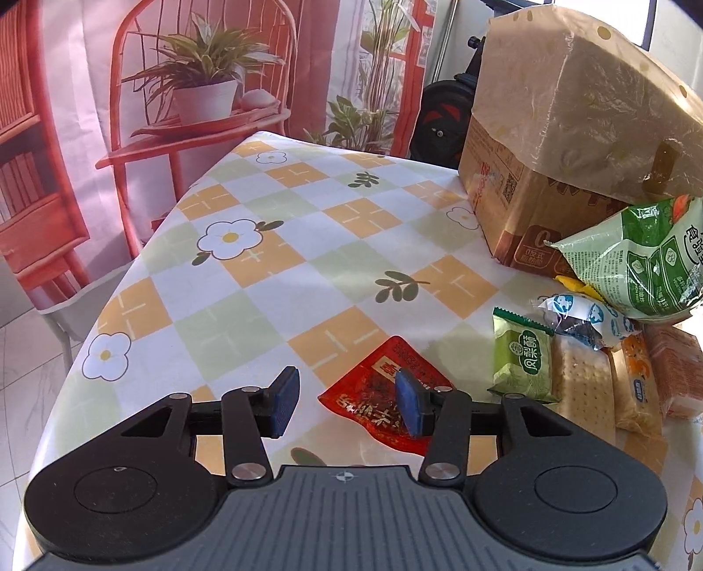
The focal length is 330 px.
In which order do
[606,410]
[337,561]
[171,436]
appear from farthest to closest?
[606,410] > [171,436] > [337,561]

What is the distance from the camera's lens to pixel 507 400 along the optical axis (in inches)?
3.43

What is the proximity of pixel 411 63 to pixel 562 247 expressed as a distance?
0.898 metres

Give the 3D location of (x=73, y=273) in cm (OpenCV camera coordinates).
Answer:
(-58.3, -4.9, 52.7)

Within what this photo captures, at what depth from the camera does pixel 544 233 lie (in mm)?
233

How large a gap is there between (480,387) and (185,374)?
180 millimetres

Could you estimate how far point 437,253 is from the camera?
0.274 metres

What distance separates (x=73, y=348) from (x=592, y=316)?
39.87 inches

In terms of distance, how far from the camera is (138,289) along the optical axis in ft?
0.701

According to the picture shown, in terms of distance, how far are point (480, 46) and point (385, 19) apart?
0.465m

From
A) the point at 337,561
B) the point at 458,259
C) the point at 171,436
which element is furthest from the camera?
the point at 458,259

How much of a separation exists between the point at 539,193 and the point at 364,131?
79.5 centimetres

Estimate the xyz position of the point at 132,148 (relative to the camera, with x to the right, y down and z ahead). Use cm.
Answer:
(-41.8, -29.1, 49.8)

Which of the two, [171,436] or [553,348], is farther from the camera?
[553,348]

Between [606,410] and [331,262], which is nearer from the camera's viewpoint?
[606,410]

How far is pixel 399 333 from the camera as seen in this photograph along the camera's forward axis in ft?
0.693

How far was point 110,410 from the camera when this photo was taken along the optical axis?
14.9 cm

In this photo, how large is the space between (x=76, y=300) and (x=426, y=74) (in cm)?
156.2

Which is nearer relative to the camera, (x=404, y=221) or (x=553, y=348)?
(x=553, y=348)

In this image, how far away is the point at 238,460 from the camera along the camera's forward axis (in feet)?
0.206

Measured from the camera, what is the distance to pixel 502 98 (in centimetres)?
24.3

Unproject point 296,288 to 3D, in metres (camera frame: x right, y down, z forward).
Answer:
(-0.034, -0.006, 0.230)

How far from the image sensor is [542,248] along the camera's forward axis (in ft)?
0.798
